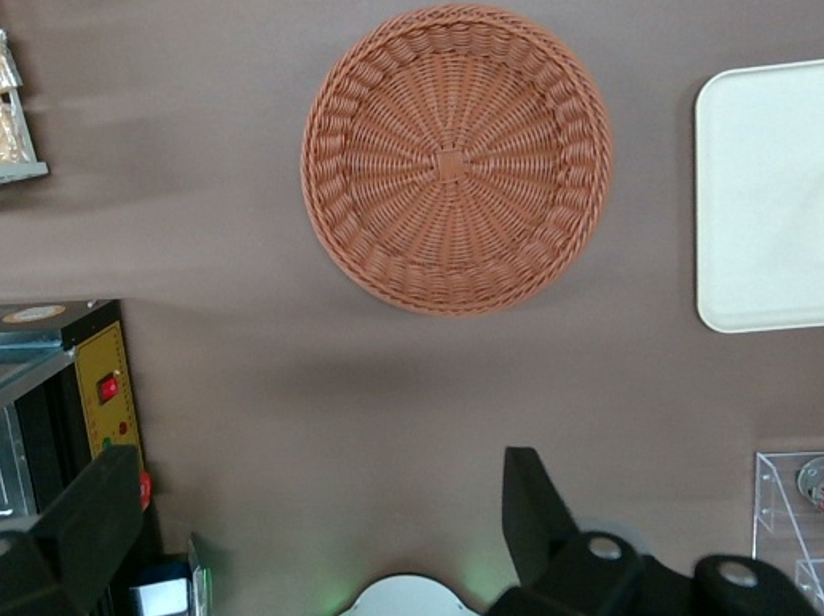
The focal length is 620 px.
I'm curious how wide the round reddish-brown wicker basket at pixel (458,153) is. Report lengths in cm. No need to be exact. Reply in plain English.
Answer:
My estimate is 29 cm.
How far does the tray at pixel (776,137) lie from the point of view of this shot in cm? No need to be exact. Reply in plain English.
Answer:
Around 60 cm.
